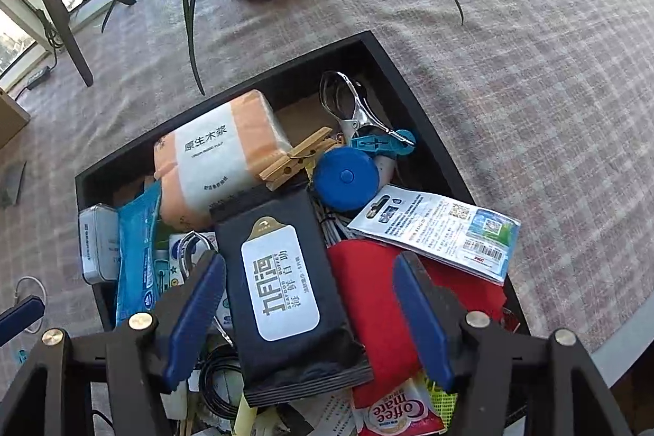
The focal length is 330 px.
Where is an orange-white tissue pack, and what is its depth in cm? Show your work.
Location: (218, 147)
Edges: (162, 194), (281, 128)
Size in pixels = √((281 − 162)² + (194 − 128)²) = 136 px
Physical size ≈ 10.1 cm
Depth = focal length × physical size / size in pixels = 330 × 10.1 / 136 = 24.5 cm
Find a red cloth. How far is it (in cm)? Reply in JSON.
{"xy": [376, 327], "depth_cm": 15.8}
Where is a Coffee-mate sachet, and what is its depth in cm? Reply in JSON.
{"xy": [392, 411], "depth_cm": 16.6}
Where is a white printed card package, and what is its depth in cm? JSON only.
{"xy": [440, 229], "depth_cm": 18.2}
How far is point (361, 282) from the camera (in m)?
0.175
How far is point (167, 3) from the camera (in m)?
0.371
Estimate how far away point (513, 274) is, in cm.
21.8
